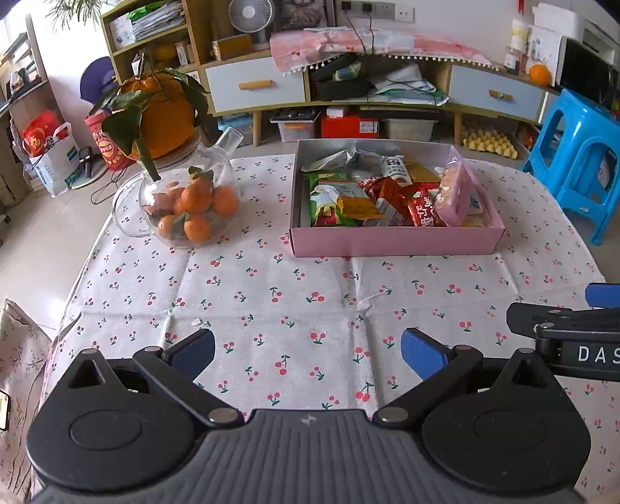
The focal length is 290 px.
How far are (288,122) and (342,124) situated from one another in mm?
211

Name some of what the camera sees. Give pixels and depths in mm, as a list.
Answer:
- pink box [395, 240]: 297 mm
- pink bag [455, 190]: 284 mm
- large leafy orange fruit [163, 113]: 218 mm
- red packet [422, 209]: 293 mm
- cherry-print tablecloth [271, 295]: 294 mm

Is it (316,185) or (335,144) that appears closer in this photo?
(316,185)

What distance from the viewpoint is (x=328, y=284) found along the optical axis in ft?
0.976

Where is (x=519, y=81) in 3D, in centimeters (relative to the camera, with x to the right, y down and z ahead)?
(84.2, -72.2, 73.7)

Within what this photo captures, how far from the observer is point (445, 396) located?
0.066m

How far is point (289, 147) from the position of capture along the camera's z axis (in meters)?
1.113

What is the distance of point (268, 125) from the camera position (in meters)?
1.123

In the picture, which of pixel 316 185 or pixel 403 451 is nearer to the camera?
pixel 403 451

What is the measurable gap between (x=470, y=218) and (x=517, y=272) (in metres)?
0.093

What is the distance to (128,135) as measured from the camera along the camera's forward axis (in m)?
0.203

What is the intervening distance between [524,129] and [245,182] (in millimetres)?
1481

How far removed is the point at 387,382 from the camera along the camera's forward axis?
23.0 centimetres

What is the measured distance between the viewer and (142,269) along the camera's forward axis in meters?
0.332

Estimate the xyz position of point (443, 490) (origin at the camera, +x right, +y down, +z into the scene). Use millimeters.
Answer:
(24, 40, 35)

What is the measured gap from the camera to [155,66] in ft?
2.882

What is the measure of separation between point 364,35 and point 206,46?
23.31 inches

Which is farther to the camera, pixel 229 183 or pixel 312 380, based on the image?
pixel 229 183
